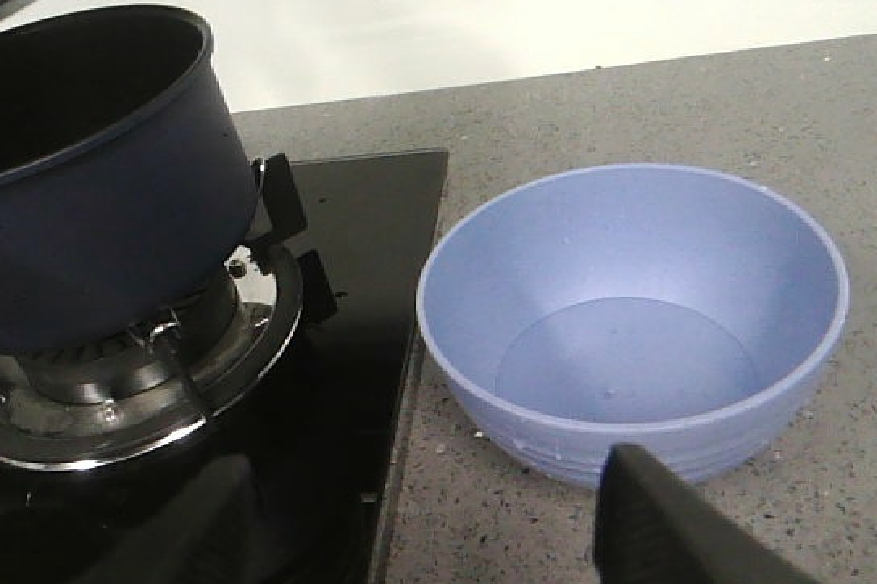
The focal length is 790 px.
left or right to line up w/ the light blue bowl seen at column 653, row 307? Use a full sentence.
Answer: Compared with the jaws, the light blue bowl seen at column 653, row 307 is off to the right.
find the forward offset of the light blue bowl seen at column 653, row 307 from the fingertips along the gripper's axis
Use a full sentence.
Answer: Looking down the gripper's axis, the fingertips are behind the light blue bowl seen at column 653, row 307 by 24.1 centimeters.
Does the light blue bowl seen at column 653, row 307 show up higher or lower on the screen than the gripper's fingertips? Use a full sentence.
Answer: The light blue bowl seen at column 653, row 307 is higher in the image.
